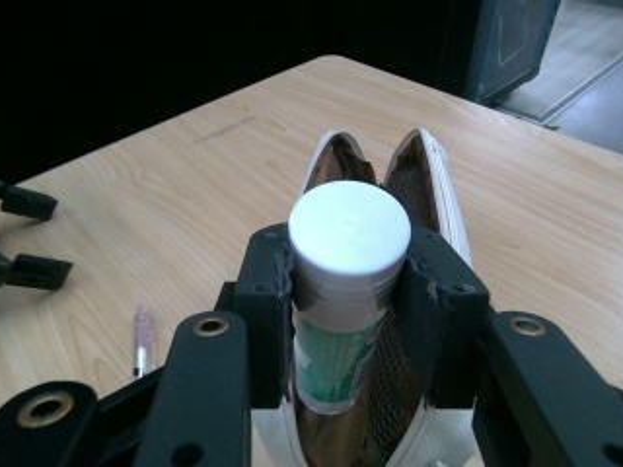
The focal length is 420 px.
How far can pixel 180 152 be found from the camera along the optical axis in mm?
460

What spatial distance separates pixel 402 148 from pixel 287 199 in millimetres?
141

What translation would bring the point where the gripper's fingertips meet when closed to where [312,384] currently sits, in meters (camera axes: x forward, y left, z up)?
(0.030, 0.008, -0.044)

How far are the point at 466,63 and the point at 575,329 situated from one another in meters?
1.273

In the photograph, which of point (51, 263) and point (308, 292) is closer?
point (308, 292)

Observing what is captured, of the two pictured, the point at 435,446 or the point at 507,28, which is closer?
the point at 435,446

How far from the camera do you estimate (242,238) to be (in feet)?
1.170

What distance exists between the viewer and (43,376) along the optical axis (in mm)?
274

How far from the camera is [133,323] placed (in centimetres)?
30.0

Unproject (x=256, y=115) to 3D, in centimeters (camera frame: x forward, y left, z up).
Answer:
(51.1, 6.7, 14.3)

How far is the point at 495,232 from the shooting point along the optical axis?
34.5 centimetres

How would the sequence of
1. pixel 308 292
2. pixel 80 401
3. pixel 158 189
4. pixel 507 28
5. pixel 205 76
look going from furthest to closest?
pixel 507 28
pixel 205 76
pixel 158 189
pixel 308 292
pixel 80 401

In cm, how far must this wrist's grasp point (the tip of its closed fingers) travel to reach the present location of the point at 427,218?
12.0

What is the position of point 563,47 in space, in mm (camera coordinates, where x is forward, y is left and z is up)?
(2152, -1288, 951)

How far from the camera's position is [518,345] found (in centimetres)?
6.6

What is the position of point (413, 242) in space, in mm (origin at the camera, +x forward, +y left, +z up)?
(96, -23, -2)

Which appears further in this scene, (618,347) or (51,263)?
(51,263)

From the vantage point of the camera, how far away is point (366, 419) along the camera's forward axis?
18.6cm

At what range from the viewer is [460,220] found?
0.689 ft

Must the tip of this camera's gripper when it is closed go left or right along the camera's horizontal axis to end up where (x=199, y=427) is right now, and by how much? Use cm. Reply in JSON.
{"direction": "left", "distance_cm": 2.1}

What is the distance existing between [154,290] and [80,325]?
55mm

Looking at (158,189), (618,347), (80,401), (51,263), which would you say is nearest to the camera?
(80,401)

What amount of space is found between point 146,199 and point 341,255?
35.8 centimetres

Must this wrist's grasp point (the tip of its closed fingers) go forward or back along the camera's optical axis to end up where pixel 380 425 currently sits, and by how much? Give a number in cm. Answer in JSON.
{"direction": "forward", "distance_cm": 6.3}

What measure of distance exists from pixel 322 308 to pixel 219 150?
39.5cm

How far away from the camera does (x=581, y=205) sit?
36.3cm

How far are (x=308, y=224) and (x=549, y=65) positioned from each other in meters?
2.374
